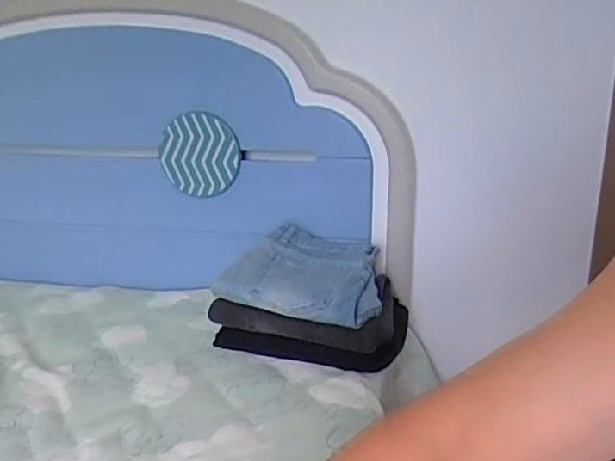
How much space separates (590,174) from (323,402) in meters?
1.17

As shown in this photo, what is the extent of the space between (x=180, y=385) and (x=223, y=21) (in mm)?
797

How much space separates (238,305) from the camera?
1010mm

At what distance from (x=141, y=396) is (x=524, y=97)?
1.15 meters

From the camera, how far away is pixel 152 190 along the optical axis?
131.1 centimetres

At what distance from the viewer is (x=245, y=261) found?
1086 millimetres

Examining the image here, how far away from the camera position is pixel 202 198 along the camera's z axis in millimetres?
1309

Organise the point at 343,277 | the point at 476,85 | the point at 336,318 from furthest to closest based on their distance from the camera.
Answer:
1. the point at 476,85
2. the point at 343,277
3. the point at 336,318

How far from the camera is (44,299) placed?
131.1cm

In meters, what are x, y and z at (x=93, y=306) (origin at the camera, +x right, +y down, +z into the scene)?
(-0.451, 0.160, 1.243)

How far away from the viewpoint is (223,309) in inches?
40.73

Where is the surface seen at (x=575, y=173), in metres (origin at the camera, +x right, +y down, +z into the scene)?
(0.742, -0.158, 1.633)

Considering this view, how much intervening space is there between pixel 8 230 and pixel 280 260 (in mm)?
758

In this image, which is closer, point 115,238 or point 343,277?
point 343,277

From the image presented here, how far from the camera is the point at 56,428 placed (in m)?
0.83

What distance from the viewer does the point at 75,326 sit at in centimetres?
115.9

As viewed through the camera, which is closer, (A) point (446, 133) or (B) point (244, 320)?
(B) point (244, 320)

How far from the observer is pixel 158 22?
4.096 ft

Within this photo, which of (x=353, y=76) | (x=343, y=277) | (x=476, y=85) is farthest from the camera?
(x=476, y=85)

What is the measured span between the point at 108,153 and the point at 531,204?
110.9 cm

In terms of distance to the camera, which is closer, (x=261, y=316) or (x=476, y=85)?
(x=261, y=316)

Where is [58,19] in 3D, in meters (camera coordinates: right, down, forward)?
(-0.549, -0.466, 1.300)

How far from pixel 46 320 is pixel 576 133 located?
4.593 ft
